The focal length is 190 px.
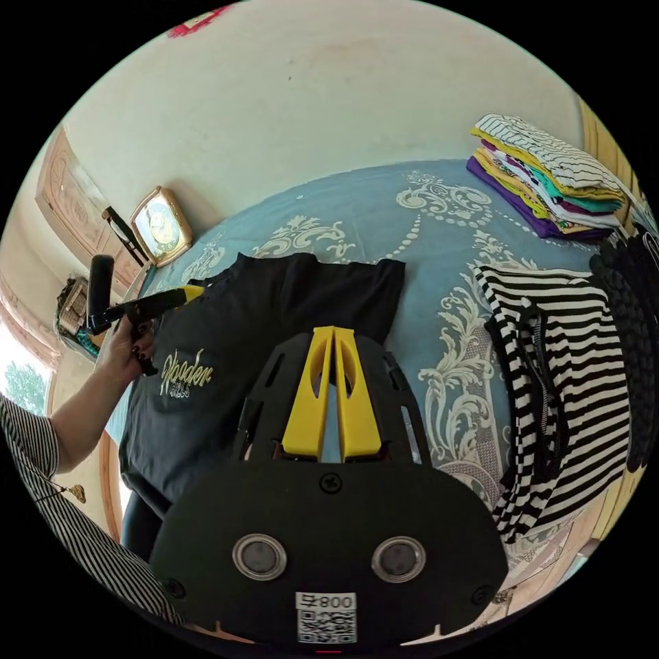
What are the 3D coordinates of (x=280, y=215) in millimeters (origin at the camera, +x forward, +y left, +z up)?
(540, 164, 390)

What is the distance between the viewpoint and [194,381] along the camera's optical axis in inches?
12.73

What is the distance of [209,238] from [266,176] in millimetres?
369

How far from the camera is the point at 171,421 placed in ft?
0.961

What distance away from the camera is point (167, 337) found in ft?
1.459

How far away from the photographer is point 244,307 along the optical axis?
14.44 inches

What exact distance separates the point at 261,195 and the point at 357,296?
77.3cm

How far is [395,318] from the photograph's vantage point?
256 millimetres

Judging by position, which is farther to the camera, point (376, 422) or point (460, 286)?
point (460, 286)

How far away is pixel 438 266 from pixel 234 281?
0.438m

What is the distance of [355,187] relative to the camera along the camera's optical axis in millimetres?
490

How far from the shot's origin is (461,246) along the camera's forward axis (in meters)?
0.275

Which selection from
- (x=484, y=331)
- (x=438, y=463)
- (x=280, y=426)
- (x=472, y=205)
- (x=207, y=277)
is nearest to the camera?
(x=280, y=426)

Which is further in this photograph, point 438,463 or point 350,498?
point 438,463

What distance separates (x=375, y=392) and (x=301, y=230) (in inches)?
19.09

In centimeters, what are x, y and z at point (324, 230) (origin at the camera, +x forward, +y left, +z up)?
(41.8, 1.6, 25.0)

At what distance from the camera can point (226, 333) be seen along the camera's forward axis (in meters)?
0.354

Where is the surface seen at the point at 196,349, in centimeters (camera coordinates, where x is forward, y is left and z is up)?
(36.7, 29.9, -2.9)

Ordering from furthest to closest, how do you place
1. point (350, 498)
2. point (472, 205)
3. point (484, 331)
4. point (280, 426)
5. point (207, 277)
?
1. point (207, 277)
2. point (472, 205)
3. point (484, 331)
4. point (280, 426)
5. point (350, 498)

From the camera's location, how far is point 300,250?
41.1 cm

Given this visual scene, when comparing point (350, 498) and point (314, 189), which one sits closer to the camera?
point (350, 498)

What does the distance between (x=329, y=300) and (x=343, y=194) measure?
0.418 m

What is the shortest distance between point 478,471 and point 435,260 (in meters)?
0.305
